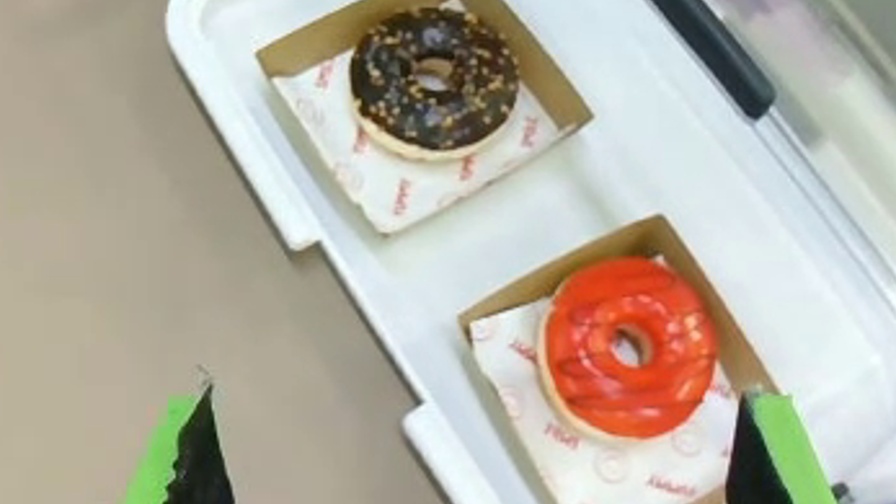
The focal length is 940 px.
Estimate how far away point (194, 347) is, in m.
0.451
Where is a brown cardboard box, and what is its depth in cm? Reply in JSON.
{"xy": [649, 239], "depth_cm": 48.6}
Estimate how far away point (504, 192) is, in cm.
51.5
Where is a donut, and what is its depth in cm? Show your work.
Position in the image: (621, 303)
Endpoints: (627, 259), (627, 438)
Size in the image = 438 - 259 = 179 px
Actual size ≈ 9.0 cm
Distance = focal length · actual size / size in the image = 940 · 9.0 / 179 = 47.3 cm
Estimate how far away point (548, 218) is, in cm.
51.0
